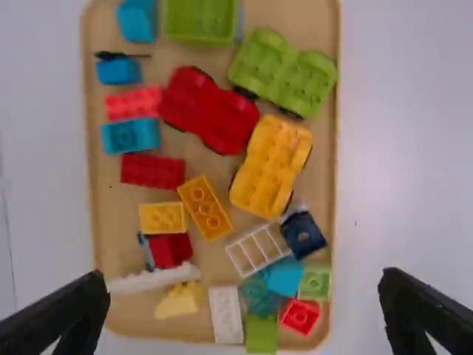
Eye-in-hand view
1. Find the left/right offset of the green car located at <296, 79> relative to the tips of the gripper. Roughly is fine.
Right: 2 inches
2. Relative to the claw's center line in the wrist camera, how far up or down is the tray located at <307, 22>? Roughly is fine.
Up: 3 inches
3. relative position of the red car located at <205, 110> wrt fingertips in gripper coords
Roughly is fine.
Left: 1 inch, up: 0 inches and forward: 8 inches
